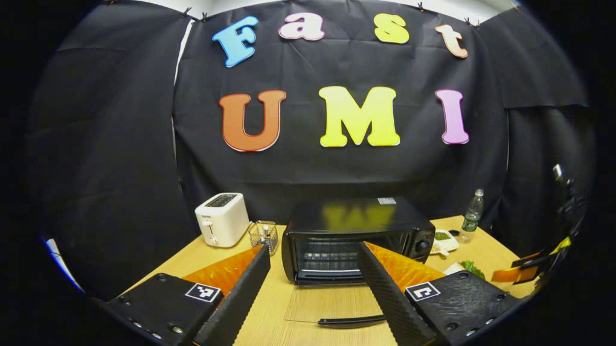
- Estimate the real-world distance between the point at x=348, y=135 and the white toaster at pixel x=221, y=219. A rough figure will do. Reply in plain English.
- Close to 58 cm.
